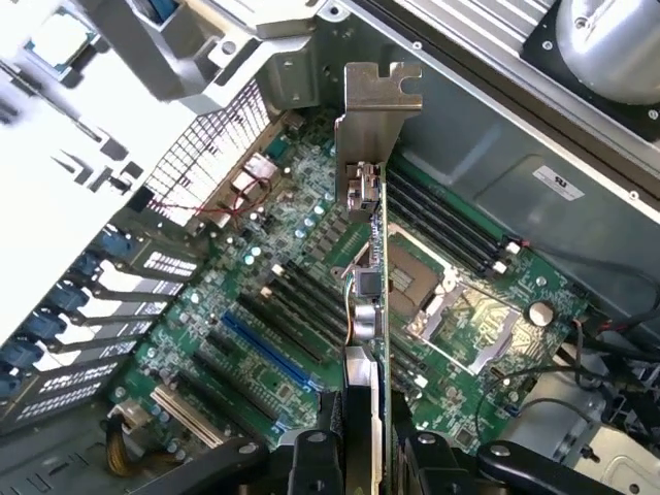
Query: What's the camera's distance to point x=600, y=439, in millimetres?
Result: 254
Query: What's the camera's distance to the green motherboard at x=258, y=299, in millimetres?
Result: 353
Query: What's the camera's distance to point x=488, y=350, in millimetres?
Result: 296
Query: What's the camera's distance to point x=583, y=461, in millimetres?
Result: 254
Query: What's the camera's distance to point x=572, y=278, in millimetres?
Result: 345
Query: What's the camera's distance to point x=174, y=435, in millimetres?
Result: 336
